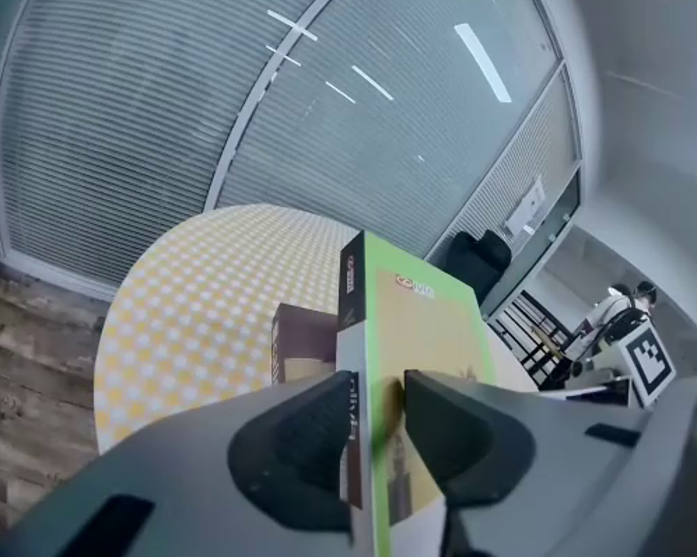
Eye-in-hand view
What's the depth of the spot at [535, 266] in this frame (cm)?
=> The depth is 206.5 cm.
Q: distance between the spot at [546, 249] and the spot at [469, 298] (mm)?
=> I'd say 2964 mm.
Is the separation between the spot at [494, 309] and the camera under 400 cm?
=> Yes.
